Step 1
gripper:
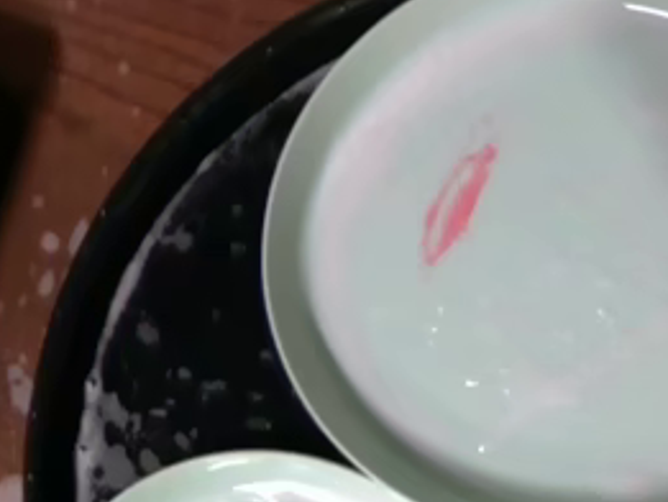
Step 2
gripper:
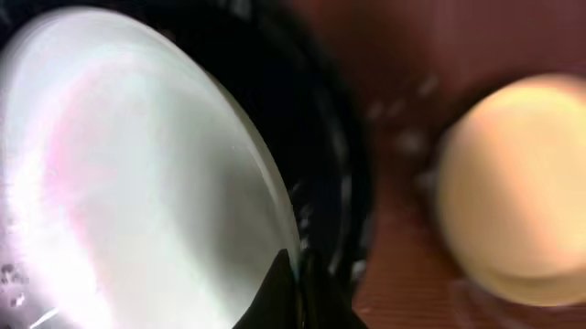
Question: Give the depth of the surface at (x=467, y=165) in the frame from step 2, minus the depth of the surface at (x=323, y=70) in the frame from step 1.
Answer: -5.2 cm

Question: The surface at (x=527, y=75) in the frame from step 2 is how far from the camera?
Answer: 28.8 cm

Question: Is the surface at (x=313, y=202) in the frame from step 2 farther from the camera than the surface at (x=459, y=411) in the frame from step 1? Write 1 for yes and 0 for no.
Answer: 0

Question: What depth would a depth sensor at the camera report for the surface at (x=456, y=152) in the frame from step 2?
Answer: 26.6 cm

